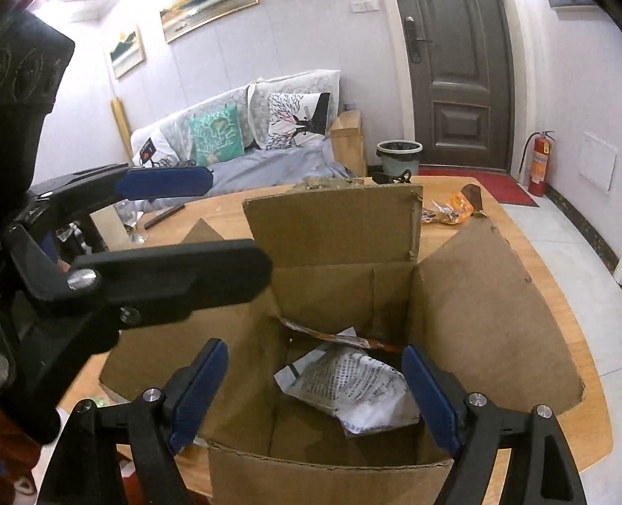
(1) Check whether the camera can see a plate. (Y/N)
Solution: N
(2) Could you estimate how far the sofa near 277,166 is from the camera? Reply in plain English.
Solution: About 1.316 m.
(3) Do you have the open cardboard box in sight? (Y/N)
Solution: Y
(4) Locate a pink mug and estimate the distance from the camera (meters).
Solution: I don't see the pink mug anywhere in the frame.
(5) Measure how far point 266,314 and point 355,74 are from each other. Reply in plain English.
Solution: About 1.776 m apart.
